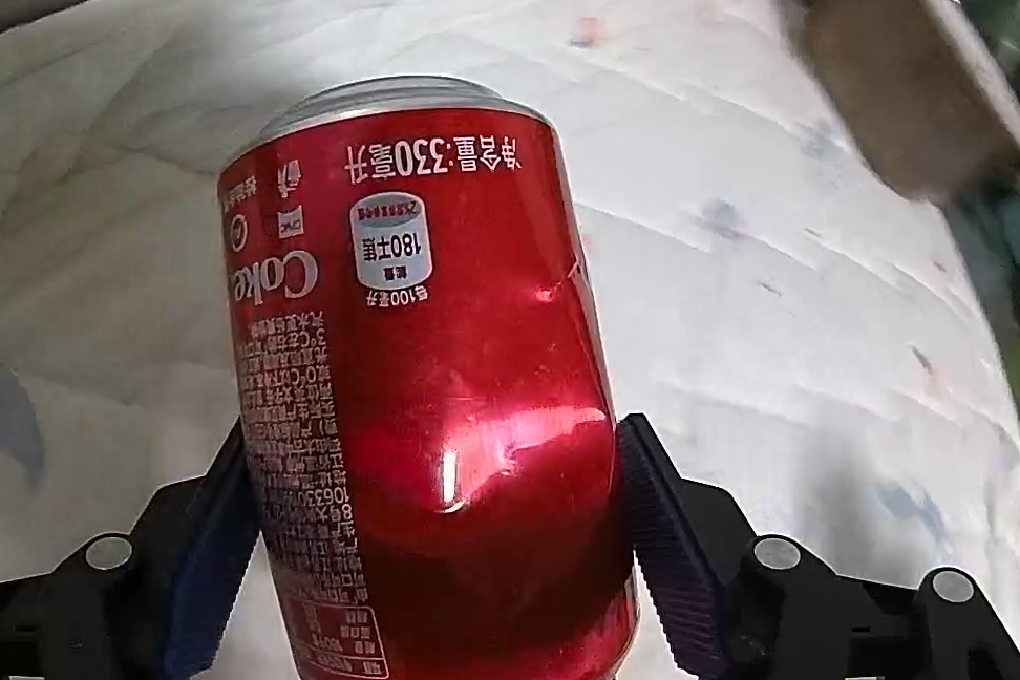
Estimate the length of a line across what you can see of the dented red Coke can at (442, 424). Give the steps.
Physical size ≈ 5.7 cm
Edges: (249, 460), (609, 393)
Size in the image = sqrt((609 - 249)^2 + (460 - 393)^2) = 366 px
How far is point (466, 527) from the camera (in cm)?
8.3
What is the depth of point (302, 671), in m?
0.091
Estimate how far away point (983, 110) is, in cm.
25.3
